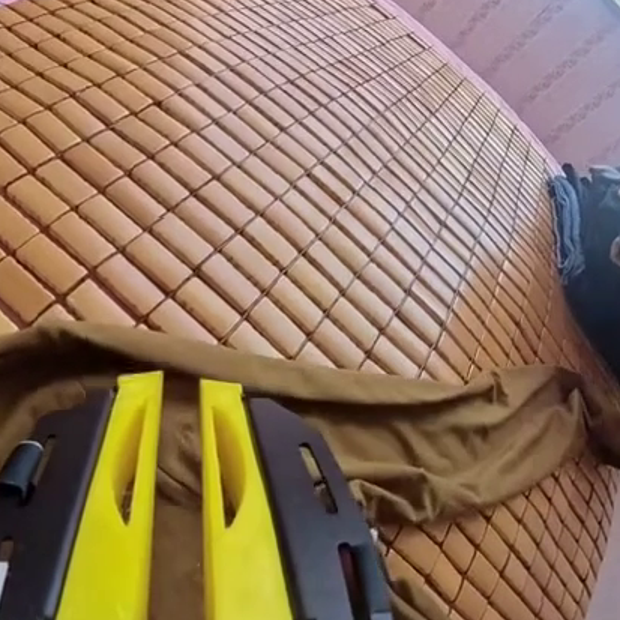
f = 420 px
How far away does pixel <225, 101> sit from the point where this was shot?
[a] 18.7 cm
[b] 36.0 cm
Answer:
b
what is distance between pixel <59, 355> and pixel <252, 66>
[a] 74.7 cm
[b] 36.3 cm
[c] 17.7 cm
Answer:
b
What's the camera depth reading for pixel <204, 35>?
[a] 39.7 cm
[b] 62.7 cm
Answer:
a
Compare pixel <59, 355> with pixel <308, 207>: which one is closer to the camera?
[a] pixel <308, 207>
[b] pixel <59, 355>
Answer:
b
What depth would a depth sensor at the camera report for pixel <395, 117>?
[a] 50.1 cm
[b] 26.4 cm
[c] 95.0 cm
[d] 180.1 cm
Answer:
a
What distance separates pixel <554, 367> from pixel <308, 207>?
[a] 31.3 cm
[b] 6.0 cm
[c] 18.1 cm
[d] 10.4 cm
Answer:
a
What's the z-distance of pixel <554, 367> from the camera?
[a] 142.7 cm
[b] 78.7 cm
[c] 43.4 cm
Answer:
c
camera to pixel <252, 66> distance pls
[a] 40.6 cm
[b] 20.2 cm
Answer:
a
